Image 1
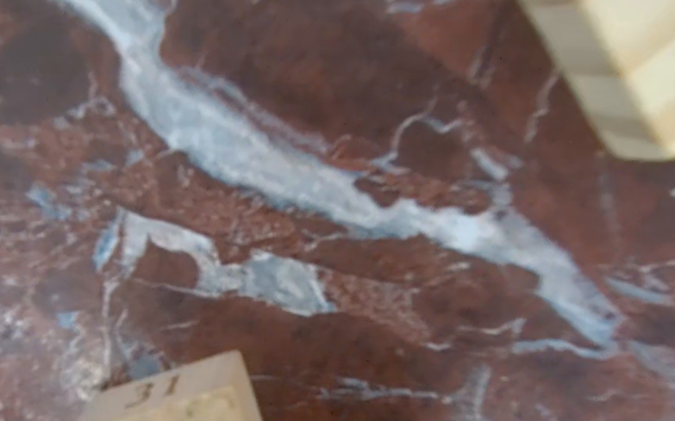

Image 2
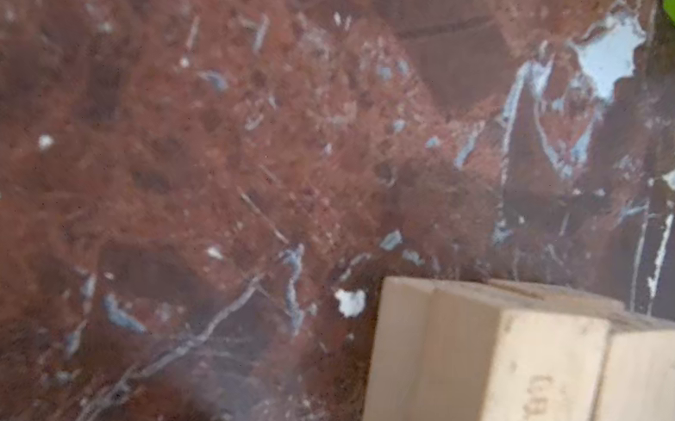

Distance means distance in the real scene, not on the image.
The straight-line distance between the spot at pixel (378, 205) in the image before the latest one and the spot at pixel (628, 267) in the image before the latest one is 4.0 centimeters.
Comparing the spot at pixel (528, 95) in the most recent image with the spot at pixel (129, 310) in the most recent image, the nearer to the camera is the spot at pixel (129, 310) in the most recent image.
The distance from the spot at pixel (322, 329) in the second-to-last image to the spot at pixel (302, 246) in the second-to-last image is 1.3 centimeters.
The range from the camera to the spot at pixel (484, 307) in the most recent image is 8.4 centimeters.
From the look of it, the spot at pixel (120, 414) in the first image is 7.7 centimeters from the camera.
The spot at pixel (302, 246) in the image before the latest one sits 9.0 centimeters from the camera.
